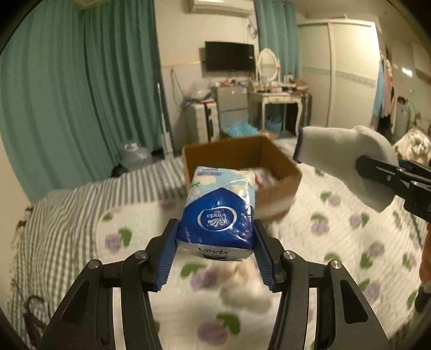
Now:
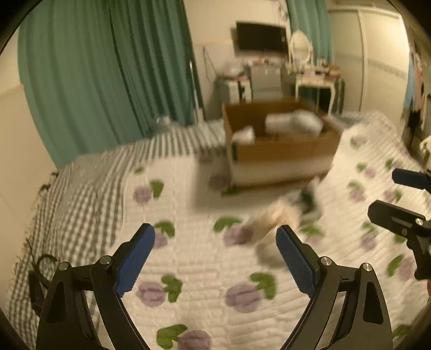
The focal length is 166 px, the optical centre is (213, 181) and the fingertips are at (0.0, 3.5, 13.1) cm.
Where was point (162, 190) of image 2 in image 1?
[131, 238]
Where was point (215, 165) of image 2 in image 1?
[179, 210]
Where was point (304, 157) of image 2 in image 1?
[262, 205]
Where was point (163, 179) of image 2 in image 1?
[131, 227]
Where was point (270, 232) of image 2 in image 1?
[231, 278]
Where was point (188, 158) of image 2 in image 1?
[152, 203]
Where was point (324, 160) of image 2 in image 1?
[284, 201]
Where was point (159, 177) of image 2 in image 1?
[126, 225]
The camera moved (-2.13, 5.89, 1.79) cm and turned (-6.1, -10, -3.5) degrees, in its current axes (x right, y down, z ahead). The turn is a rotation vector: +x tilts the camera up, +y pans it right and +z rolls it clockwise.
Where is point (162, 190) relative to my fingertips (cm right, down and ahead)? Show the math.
Match in image 1: (131, 238)
Lens distortion: too large to triangulate
Depth by eye ≈ 32.5 cm
Right of the camera ≈ -10.4 cm
Down from the camera ≈ 1.8 cm
From the fingertips = (right, down, depth) - fingertips = (-10.4, 1.8, 32.5) - (0.0, 3.5, 13.1) = (-10.4, -1.7, 19.4) cm
Between the fingers? no
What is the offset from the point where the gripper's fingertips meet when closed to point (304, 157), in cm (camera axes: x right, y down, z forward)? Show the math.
Match in image 1: (262, 205)
Lens distortion: too large to triangulate
Depth by eye ≈ 25.7 cm
Right of the camera ≈ 15.9 cm
Down from the camera ≈ -4.0 cm
From the fingertips = (right, down, depth) - fingertips = (15.9, -4.0, 25.7) - (0.0, 3.5, 13.1) = (15.9, -7.5, 12.6) cm
Between the fingers? no
